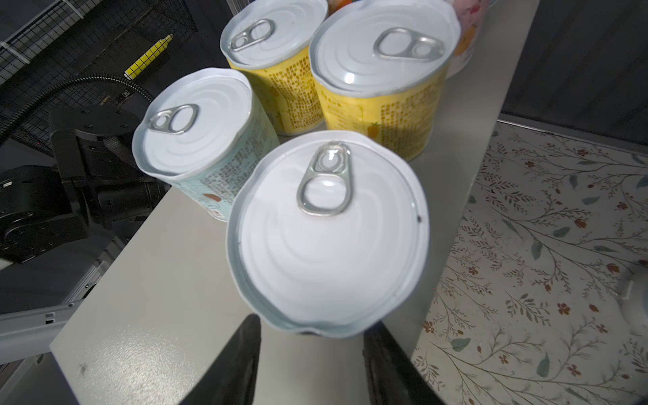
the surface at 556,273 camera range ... 15 in
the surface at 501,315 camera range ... 15 in
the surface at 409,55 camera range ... 4 in
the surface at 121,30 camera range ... 19 in
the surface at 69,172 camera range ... 9 in
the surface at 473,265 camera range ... 17 in
